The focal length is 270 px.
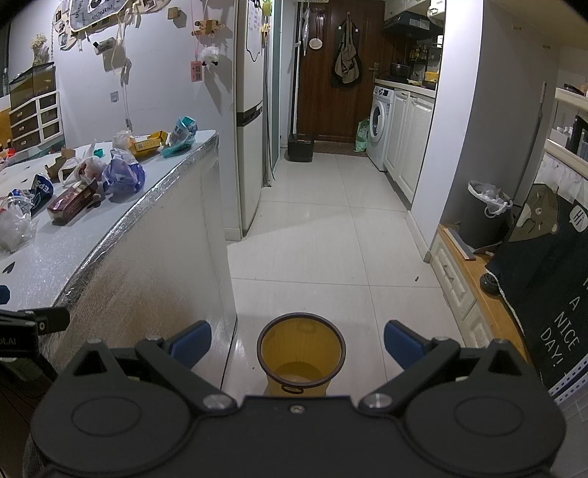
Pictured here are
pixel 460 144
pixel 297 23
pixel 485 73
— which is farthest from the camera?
pixel 297 23

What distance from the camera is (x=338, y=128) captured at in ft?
9.938

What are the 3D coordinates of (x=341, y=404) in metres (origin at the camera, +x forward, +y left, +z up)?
(0.055, -0.009, -0.034)

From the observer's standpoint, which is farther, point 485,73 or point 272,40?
point 272,40

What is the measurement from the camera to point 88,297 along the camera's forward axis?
0.233 meters

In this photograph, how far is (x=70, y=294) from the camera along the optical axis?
0.202 m

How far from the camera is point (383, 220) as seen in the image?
1.816 m

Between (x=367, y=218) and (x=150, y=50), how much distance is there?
1.656 m

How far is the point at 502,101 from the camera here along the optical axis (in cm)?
85.1

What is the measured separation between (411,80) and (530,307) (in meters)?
2.506

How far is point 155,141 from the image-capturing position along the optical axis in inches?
19.49

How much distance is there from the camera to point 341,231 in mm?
1669

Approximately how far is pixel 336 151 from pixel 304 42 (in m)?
1.324

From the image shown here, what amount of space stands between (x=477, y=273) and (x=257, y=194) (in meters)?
1.418

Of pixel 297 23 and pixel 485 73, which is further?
pixel 297 23

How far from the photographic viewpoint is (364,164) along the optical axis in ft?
8.827

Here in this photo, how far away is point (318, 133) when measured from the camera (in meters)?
3.073

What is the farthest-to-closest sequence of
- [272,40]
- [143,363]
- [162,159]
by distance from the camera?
1. [272,40]
2. [162,159]
3. [143,363]

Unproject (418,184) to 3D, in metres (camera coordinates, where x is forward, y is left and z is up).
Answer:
(1.625, -0.767, 0.464)

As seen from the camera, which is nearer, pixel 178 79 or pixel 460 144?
pixel 178 79

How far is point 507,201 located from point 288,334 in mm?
1136

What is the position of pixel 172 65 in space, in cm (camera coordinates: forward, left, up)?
(93.1, 58.6, 87.0)

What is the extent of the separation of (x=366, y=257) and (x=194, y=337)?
1.439m
